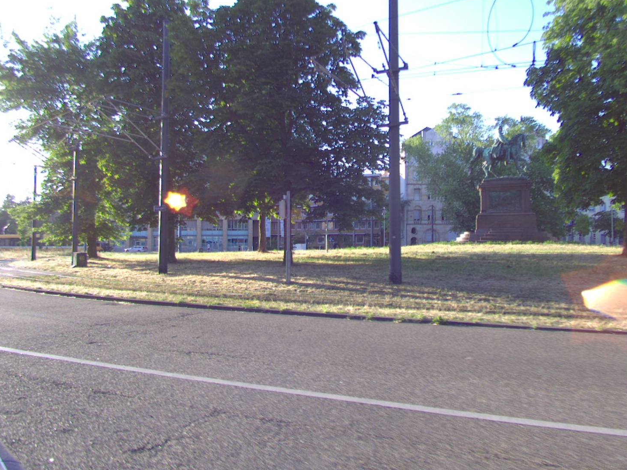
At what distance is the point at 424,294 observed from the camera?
12379 millimetres

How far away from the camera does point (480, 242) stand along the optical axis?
3689 cm

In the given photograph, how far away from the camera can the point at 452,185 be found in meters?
57.9

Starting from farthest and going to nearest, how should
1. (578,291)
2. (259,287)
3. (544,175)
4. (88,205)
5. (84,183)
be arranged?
(544,175) > (88,205) > (84,183) > (259,287) > (578,291)

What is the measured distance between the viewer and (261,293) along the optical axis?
13567mm

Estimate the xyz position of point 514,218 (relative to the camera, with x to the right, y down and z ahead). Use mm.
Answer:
(17910, -1426, 37446)

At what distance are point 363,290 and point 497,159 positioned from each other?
3085 cm

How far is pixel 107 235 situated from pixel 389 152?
22302 mm

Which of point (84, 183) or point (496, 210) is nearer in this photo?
point (84, 183)

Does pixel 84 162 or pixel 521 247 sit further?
pixel 521 247

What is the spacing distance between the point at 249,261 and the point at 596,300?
18977 millimetres

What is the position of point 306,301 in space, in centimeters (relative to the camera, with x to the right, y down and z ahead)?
(-18, 173, 1149)

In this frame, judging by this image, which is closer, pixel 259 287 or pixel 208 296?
pixel 208 296

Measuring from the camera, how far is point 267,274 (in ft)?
55.6

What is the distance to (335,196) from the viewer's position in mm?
18804

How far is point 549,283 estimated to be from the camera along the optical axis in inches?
511

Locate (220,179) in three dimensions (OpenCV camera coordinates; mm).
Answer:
(-4269, -2507, 19902)

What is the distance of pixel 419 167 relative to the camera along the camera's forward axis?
64739 millimetres

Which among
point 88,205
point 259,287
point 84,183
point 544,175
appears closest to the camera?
point 259,287

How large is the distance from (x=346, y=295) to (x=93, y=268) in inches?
748

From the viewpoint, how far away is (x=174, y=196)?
88.6 ft

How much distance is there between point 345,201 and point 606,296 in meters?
9.25

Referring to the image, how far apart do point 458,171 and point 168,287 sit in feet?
172
